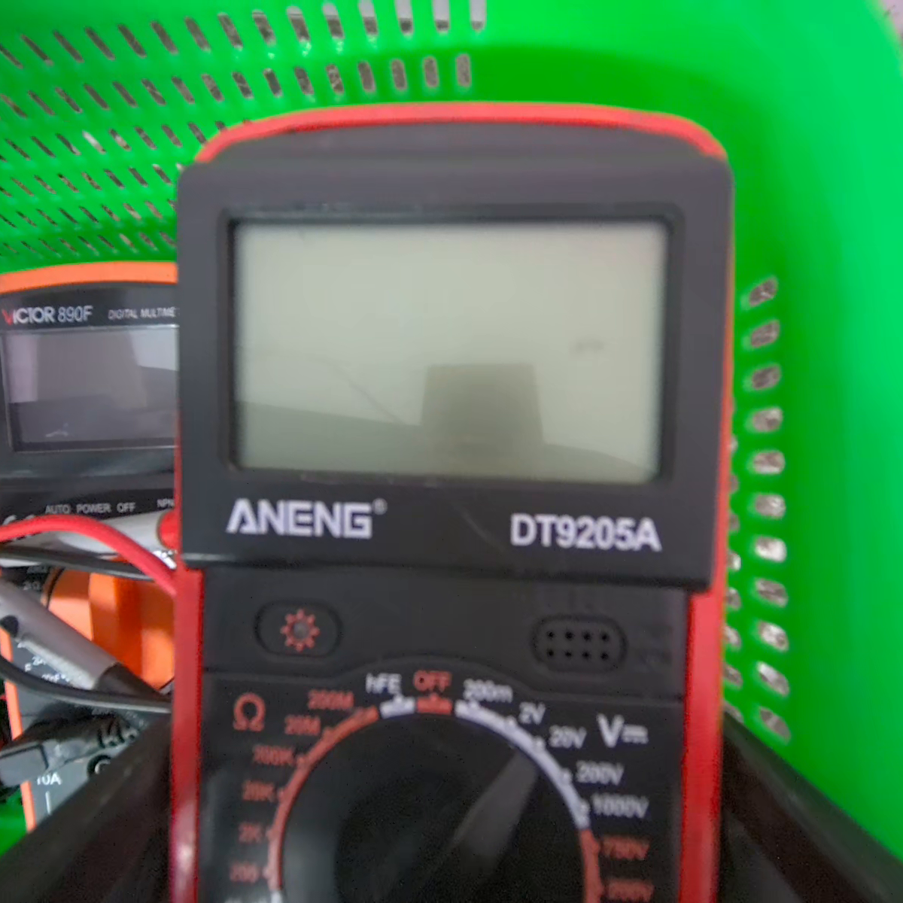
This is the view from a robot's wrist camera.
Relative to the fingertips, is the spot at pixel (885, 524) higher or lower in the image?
Higher.

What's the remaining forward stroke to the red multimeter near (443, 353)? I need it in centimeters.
Around 1.1 centimeters.

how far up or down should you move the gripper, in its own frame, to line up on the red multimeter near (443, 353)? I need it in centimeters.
Up by 6.7 centimeters.

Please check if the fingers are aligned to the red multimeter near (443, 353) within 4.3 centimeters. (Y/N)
N.

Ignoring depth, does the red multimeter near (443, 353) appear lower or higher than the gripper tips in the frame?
Higher.

